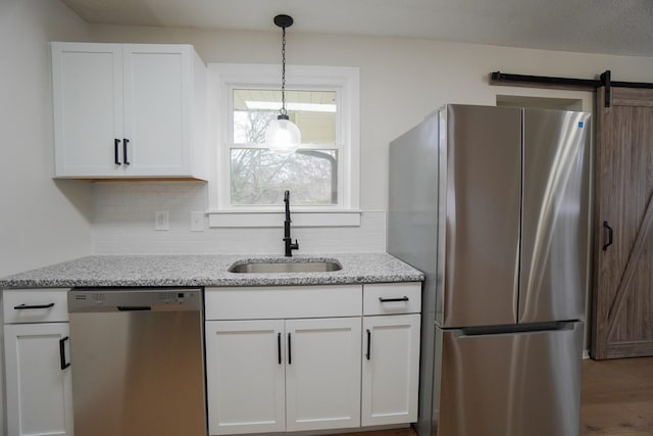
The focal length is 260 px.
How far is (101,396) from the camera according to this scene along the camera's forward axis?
1311 mm

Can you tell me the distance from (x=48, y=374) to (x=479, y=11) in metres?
3.23

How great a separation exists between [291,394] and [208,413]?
0.44 meters

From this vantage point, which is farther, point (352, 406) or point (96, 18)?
point (96, 18)

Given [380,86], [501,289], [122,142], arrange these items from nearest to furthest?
1. [501,289]
2. [122,142]
3. [380,86]

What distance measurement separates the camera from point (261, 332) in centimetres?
136

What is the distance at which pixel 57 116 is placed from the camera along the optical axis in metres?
1.53

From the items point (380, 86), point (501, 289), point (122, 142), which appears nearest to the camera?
point (501, 289)

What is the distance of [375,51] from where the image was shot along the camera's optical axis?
1973 mm

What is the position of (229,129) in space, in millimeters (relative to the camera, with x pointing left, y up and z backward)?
(735, 669, -1951)

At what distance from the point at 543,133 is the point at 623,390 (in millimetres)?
2060

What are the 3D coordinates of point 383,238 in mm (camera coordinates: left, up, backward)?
(-443, -160, -2025)

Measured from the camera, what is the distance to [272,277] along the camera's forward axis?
1.35m

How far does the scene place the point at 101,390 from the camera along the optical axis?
1310 millimetres

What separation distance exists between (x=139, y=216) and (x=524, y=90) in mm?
3170

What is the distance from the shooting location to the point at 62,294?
129 centimetres

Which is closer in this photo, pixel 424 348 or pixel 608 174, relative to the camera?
pixel 424 348

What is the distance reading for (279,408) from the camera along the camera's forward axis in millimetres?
1388

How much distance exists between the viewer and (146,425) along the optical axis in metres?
1.33

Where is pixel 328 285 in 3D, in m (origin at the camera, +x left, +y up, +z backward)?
(-0.01, -0.36, -1.38)

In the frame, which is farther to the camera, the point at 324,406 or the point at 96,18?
the point at 96,18

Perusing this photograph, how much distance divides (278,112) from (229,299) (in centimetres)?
140

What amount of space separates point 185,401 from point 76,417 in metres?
0.54
